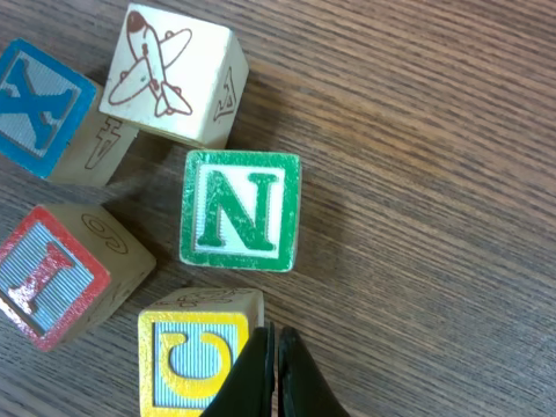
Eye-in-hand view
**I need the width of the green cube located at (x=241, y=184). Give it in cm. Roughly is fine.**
I'd say 3 centimetres.

